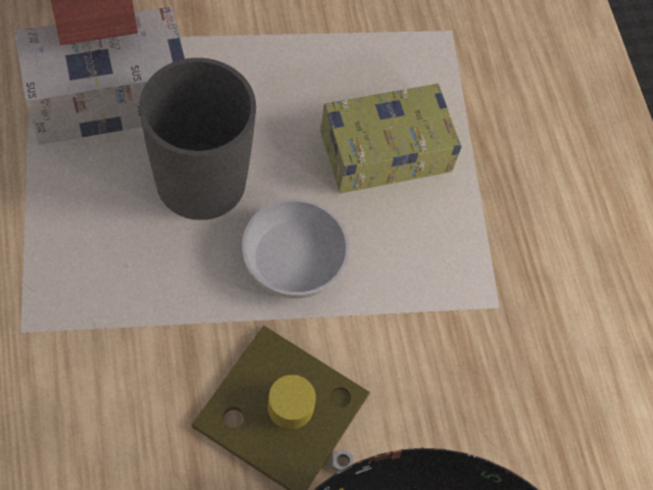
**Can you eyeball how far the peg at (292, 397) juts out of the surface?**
26 mm

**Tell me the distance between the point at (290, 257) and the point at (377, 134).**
134 mm

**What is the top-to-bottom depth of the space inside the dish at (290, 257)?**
22 mm

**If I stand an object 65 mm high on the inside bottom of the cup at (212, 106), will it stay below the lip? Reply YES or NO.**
YES

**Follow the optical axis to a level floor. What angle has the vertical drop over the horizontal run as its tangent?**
63°

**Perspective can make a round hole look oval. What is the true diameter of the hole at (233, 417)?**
17 mm

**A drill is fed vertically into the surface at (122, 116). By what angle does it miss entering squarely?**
90°

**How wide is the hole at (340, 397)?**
17 mm

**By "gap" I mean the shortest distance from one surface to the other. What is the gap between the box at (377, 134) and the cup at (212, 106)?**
75 mm

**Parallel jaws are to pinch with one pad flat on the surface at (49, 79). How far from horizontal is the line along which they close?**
90°

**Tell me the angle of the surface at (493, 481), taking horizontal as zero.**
71°

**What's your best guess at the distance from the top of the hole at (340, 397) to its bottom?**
4 mm

